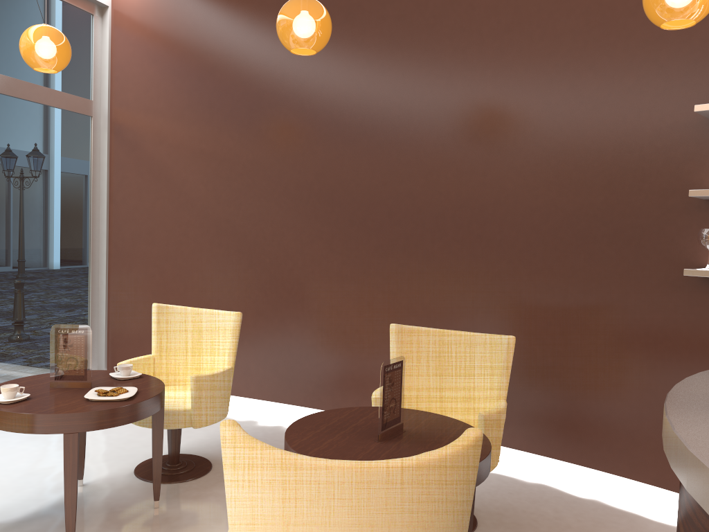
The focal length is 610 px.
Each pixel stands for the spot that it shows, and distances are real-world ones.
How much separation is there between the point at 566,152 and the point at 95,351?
175 inches

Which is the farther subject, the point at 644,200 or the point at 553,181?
the point at 553,181

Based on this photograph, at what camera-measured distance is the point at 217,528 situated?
3162 millimetres

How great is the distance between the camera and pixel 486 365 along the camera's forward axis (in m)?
3.48

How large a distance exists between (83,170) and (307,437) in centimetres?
398

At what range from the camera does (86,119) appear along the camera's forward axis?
5.49 meters

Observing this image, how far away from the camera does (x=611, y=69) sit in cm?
377

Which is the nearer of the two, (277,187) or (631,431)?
(631,431)

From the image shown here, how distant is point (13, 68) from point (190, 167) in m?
1.50

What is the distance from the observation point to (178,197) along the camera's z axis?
17.7ft

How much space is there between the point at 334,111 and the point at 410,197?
951 mm

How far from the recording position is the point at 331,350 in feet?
16.1

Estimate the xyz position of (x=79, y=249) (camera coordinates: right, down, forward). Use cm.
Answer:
(-246, -15, 548)

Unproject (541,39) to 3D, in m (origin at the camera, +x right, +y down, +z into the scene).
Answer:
(1.23, -1.48, 4.02)

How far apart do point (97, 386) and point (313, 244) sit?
2.12 m

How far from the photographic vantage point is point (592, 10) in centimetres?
383

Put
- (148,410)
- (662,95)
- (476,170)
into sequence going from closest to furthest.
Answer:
(148,410) < (662,95) < (476,170)

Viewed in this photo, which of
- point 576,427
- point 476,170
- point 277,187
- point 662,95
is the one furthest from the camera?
point 277,187

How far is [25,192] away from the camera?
4.92 m

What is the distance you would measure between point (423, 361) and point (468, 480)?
1990 millimetres

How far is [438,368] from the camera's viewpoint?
3633mm

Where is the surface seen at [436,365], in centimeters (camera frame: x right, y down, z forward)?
(49, 59, 364)

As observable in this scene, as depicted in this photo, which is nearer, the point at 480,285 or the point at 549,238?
the point at 549,238
